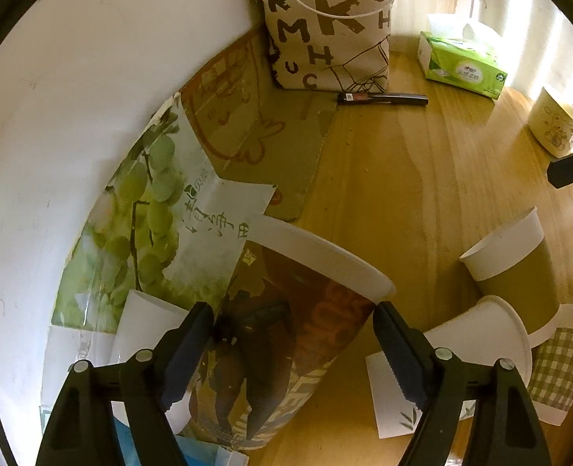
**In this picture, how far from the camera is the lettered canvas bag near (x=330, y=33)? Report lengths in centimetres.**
approx. 18.7 cm

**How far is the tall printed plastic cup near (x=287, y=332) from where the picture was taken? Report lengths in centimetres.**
approx. 9.1 cm

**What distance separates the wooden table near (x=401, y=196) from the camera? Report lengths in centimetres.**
approx. 19.1 cm

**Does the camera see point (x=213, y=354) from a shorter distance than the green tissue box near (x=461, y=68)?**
yes

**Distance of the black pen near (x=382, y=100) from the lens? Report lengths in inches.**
approx. 9.5 in

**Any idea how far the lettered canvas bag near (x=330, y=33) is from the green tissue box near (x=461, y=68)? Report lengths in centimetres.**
approx. 20.3 cm

